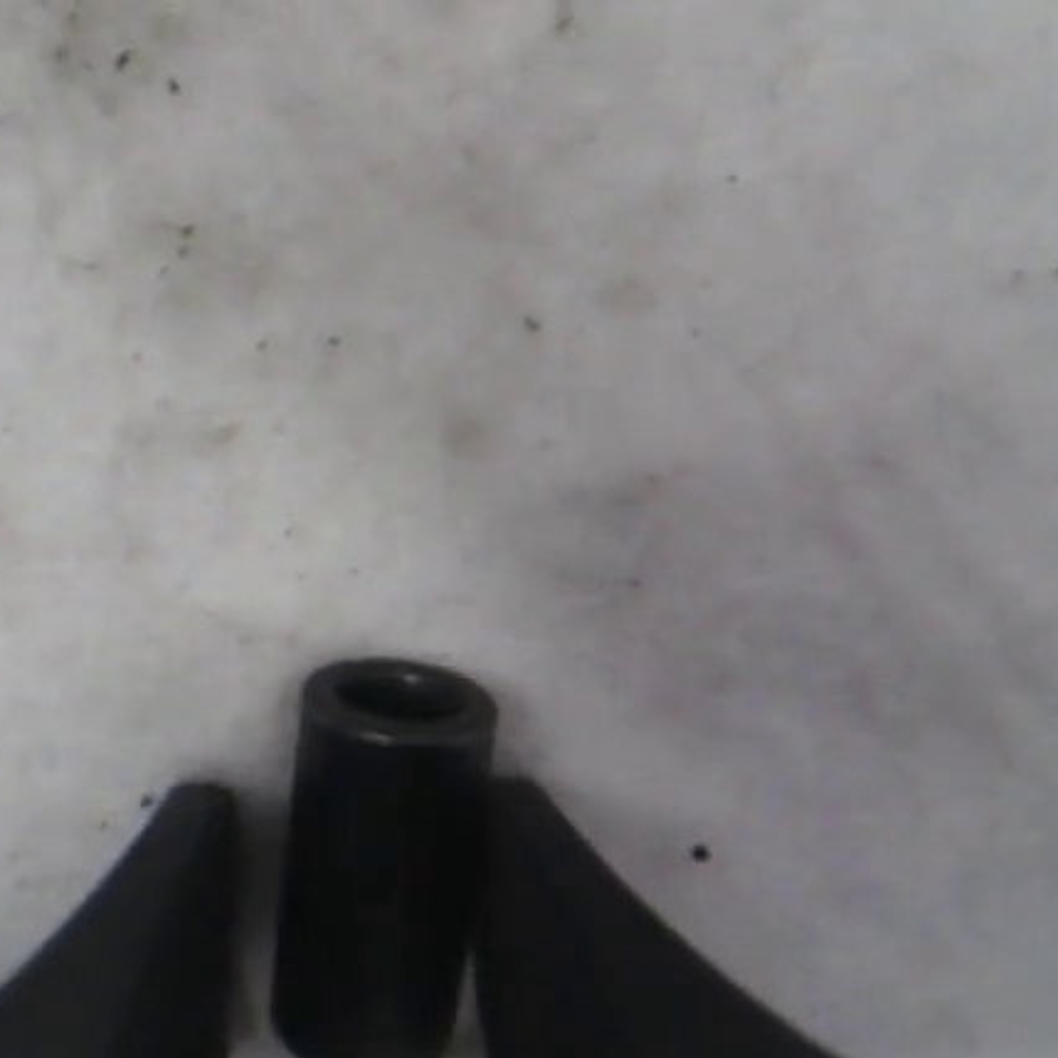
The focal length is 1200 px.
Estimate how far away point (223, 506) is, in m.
0.113
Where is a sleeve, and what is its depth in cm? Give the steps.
Location: (383, 886)
Endpoints: (285, 858), (483, 881)
Size in the image = √((483 - 285)² + (881 - 858)²) = 199 px
True size ≈ 1.8 cm
Depth = focal length × true size / size in the image = 1200 × 1.8 / 199 = 10.9 cm
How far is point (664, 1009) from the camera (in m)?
0.078
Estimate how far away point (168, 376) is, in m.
0.109
